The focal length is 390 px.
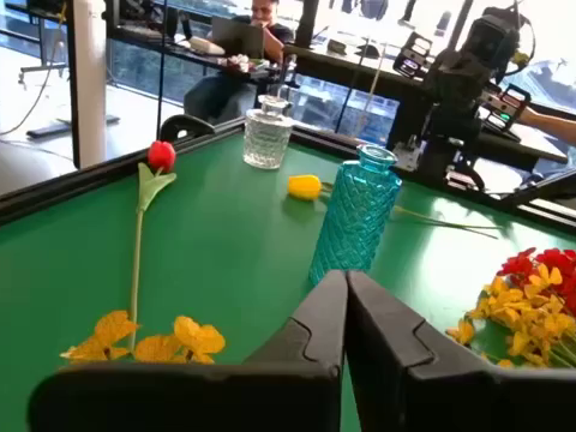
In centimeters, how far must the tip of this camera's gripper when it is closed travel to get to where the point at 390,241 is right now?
40.1

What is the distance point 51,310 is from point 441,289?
36.6 centimetres

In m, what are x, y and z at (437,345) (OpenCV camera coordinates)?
(0.025, 0.021, 0.063)

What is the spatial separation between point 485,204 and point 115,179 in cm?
60.2

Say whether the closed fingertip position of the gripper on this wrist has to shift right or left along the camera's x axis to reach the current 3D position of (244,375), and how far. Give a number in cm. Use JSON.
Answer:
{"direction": "left", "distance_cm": 1.8}

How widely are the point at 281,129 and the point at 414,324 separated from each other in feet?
1.671

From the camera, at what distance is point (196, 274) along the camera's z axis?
0.359 meters

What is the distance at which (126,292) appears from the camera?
32.0 cm

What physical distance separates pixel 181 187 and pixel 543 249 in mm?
535

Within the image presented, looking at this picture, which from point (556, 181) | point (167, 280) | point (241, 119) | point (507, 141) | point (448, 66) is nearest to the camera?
point (167, 280)

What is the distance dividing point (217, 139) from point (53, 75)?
12.359ft

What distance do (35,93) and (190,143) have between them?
11.773ft

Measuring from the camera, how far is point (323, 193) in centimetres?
58.7

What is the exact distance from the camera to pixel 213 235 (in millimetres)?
422

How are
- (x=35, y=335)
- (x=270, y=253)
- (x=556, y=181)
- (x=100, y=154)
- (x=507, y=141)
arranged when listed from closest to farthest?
(x=35, y=335), (x=270, y=253), (x=556, y=181), (x=507, y=141), (x=100, y=154)

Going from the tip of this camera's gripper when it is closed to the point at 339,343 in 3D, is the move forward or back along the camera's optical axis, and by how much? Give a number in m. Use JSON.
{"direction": "back", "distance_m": 0.043}

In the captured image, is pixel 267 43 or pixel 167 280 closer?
pixel 167 280

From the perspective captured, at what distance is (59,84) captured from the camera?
3.520 metres

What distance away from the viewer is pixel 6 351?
9.92 inches

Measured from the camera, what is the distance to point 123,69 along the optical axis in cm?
350.7

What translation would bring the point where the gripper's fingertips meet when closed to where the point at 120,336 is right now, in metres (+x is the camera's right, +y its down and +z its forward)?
(-0.127, 0.061, 0.155)

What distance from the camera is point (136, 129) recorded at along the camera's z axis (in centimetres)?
306.4

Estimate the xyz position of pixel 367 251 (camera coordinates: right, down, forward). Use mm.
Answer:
(73, 33, 355)

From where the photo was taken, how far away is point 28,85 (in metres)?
3.538

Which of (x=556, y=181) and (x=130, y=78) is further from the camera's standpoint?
(x=130, y=78)

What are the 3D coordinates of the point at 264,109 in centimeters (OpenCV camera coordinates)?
(-3.3, -15.3, 56.4)
